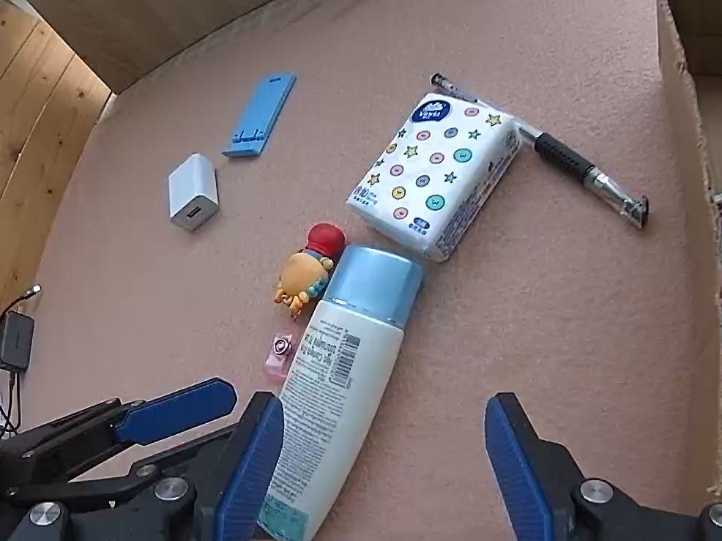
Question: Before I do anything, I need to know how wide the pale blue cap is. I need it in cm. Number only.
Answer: 3.8

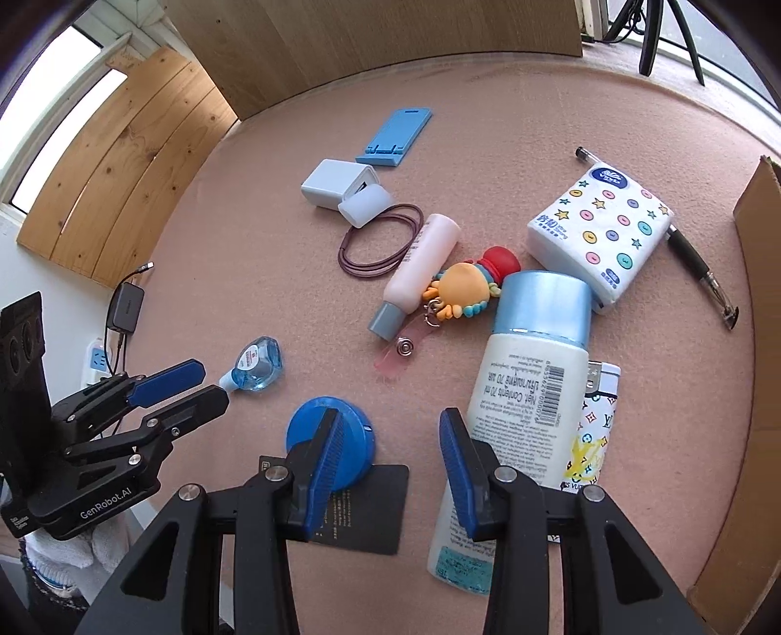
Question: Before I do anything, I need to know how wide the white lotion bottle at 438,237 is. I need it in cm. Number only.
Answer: 1.7

